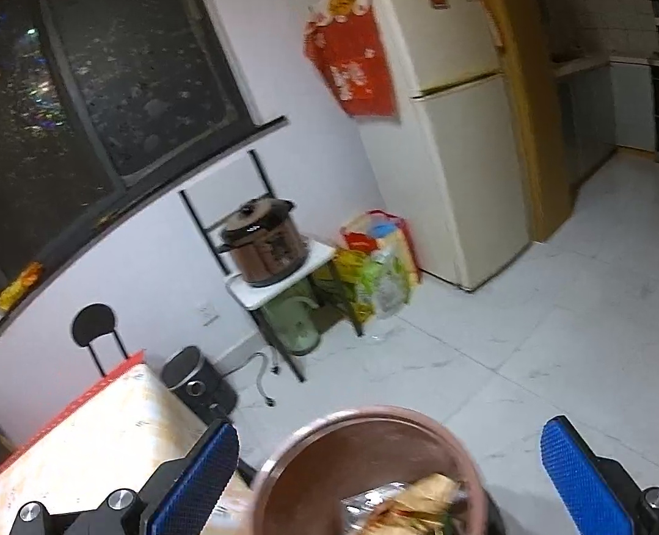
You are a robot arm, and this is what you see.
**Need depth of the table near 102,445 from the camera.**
1.6 feet

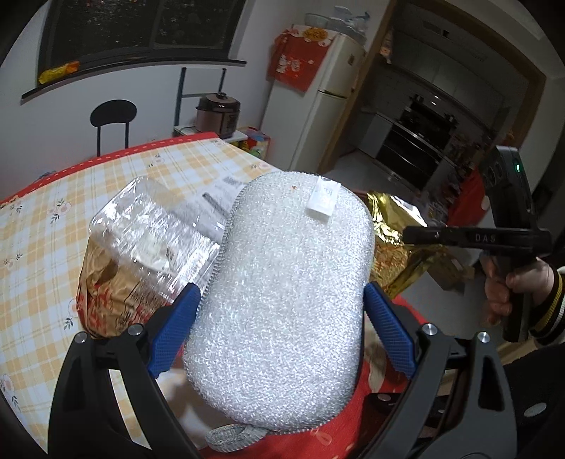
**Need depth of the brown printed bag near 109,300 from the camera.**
0.5 feet

